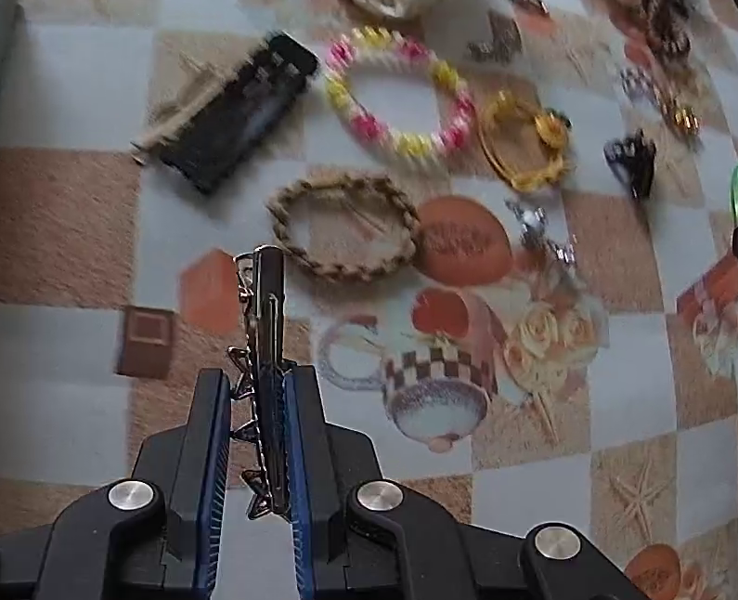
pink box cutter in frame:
No
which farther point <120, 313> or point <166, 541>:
Point <120, 313>
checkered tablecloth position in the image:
<86, 179>
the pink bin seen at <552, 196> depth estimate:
Not visible
